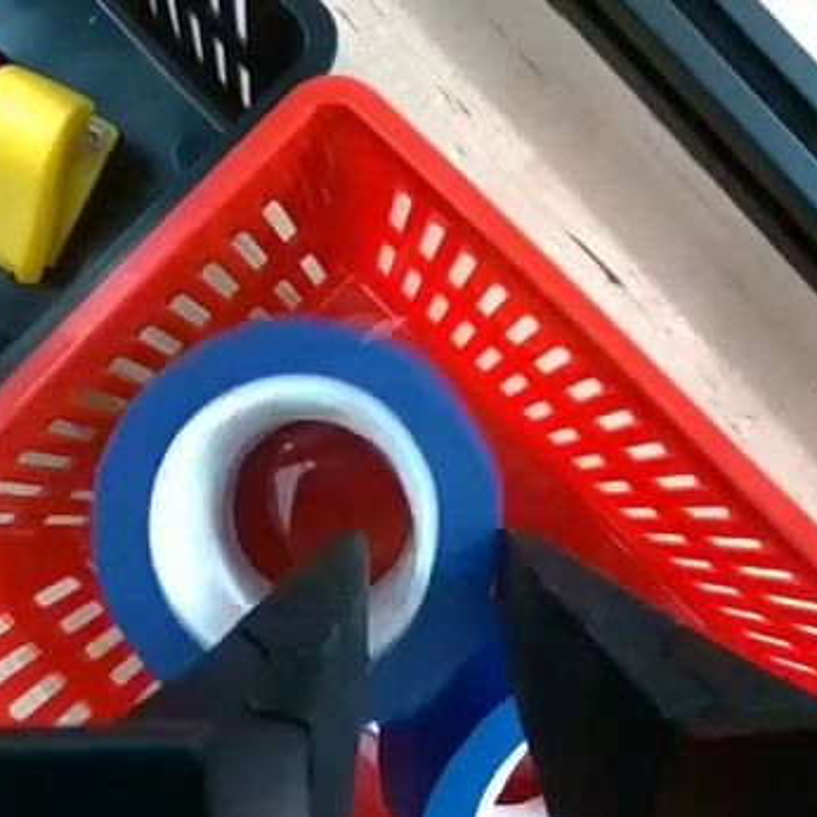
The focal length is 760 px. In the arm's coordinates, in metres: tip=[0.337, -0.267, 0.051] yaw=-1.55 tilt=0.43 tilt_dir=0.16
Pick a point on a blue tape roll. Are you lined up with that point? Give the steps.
Blue tape roll: at (303, 501)
Where the gripper would land: (437, 554)
Gap right in the image ≈ -0.027 m
Gap up in the image ≈ 0.006 m
Image right, in the arm's axes = (cos(yaw), sin(yaw)) = (cos(-1.55), sin(-1.55)) = (0.021, -1.000)
Image up, in the arm's axes = (-sin(yaw), cos(yaw)) = (1.000, 0.021)
Move = gap right × image right + gap up × image up = -0.027 × (0.021, -1.000) + 0.006 × (1.000, 0.021) = (0.005, 0.027) m
New position = tip + move = (0.337, -0.267) + (0.005, 0.027) = (0.342, -0.240) m
Distance to move = √(0.005² + 0.027²) = 0.027 m
Lined up (within 0.02 m)? 0.027 ≥ 0.02, so no
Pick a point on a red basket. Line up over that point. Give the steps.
Red basket: at (591, 438)
Where the gripper would land: (437, 554)
Gap right in the image ≈ 0.028 m
Gap up in the image ≈ 0.018 m
Image right, in the arm's axes = (cos(yaw), sin(yaw)) = (cos(-1.55), sin(-1.55)) = (0.021, -1.000)
Image up, in the arm's axes = (-sin(yaw), cos(yaw)) = (1.000, 0.021)
Move = gap right × image right + gap up × image up = 0.028 × (0.021, -1.000) + 0.018 × (1.000, 0.021) = (0.019, -0.028) m
New position = tip + move = (0.337, -0.267) + (0.019, -0.028) = (0.356, -0.295) m
Distance to move = √(0.019² + (-0.028)²) = 0.034 m
Lined up before the move (within 0.02 m)? 0.034 ≥ 0.02, so no
